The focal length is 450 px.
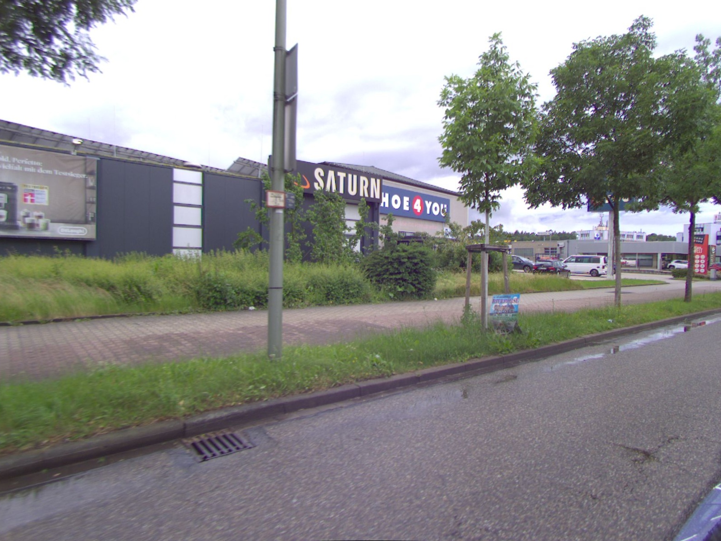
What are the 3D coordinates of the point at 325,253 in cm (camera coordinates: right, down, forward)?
(-147, -69, 1896)

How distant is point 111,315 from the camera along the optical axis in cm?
950

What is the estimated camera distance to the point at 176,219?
2105 centimetres

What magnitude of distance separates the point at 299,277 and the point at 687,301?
45.4 feet

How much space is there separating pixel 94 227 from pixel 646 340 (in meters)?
19.4

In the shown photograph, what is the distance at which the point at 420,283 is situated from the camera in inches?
607

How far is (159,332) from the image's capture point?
8.04 metres

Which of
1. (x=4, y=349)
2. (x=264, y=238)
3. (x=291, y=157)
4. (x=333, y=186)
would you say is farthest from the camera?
(x=333, y=186)

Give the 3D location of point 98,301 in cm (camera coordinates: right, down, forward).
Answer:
(-560, 64, 969)

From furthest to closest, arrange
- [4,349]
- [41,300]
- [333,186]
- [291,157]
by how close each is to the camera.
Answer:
[333,186], [41,300], [4,349], [291,157]

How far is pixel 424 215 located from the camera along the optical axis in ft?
193

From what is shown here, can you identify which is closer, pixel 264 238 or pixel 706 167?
pixel 706 167

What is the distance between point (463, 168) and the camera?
8.50 metres

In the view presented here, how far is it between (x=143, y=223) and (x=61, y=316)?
38.9ft

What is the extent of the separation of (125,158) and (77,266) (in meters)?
12.5

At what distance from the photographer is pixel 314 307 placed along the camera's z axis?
11947 millimetres

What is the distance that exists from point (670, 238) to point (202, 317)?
228ft

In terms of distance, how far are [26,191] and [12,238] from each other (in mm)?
1766

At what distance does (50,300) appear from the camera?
9.25 metres

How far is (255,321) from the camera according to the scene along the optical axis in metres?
9.50

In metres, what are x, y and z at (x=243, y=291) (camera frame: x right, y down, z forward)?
(-3.01, 0.51, 11.59)

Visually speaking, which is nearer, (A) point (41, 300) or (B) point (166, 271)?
(A) point (41, 300)
